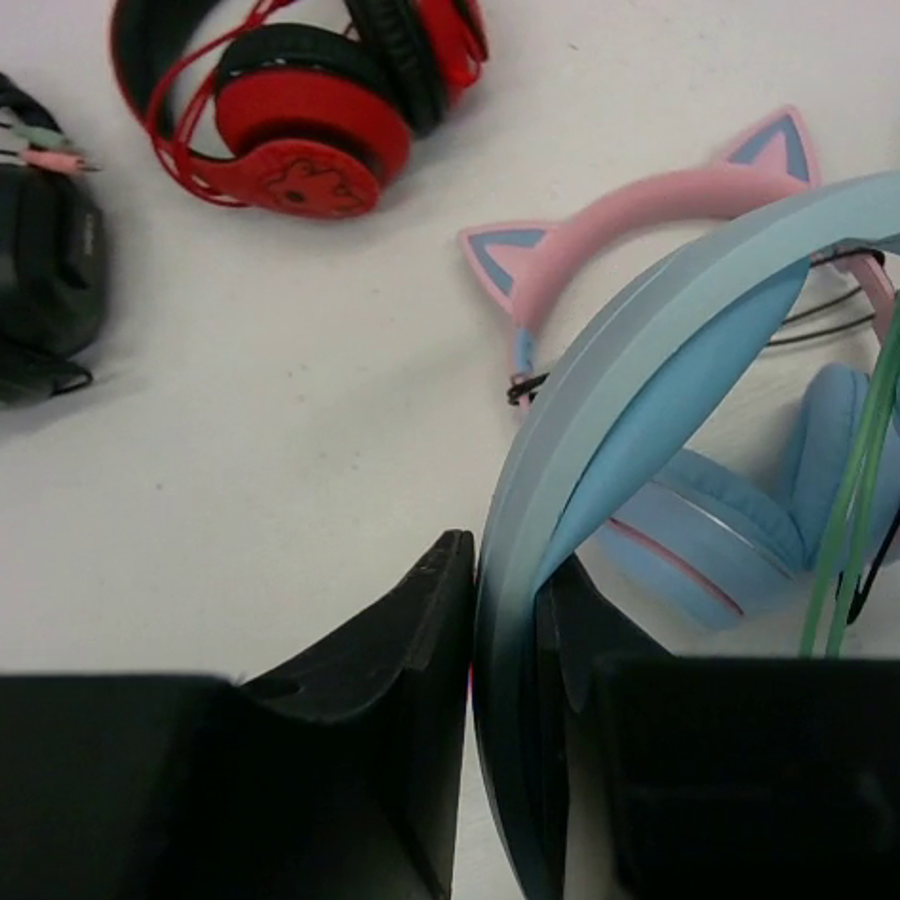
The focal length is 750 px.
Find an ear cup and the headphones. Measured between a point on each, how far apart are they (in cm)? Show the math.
Ear cup: at (402, 33), depth ≈ 31.1 cm
Headphones: at (322, 113), depth ≈ 30.7 cm
Offset in the image plane ≈ 4.8 cm
Depth offset = 31.1 - 30.7 = 0.4 cm
Total distance = √(offset in the image plane² + depth offset²) = √(4.8² + 0.4²) = 4.8 cm
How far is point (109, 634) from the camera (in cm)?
36.6
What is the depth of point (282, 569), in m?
0.36
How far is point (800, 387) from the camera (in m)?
0.35
